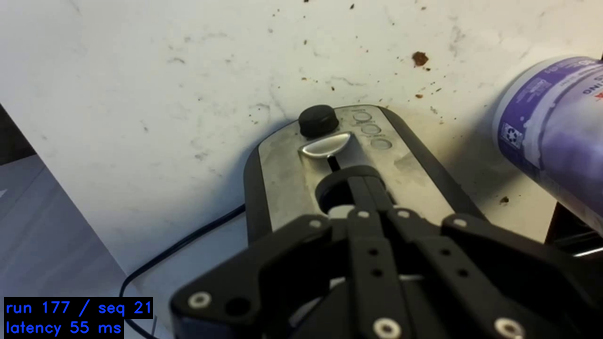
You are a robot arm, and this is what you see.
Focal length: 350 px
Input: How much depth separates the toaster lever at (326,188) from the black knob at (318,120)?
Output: About 0.043 m
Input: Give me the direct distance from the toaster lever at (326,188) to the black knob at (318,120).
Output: About 0.062 m
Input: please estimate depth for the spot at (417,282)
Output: About 0.096 m
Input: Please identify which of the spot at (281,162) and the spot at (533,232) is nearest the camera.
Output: The spot at (281,162)
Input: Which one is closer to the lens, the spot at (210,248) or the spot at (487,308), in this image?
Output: The spot at (487,308)
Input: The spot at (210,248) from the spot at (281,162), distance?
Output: About 0.161 m
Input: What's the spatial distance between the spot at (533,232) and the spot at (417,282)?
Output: About 0.422 m
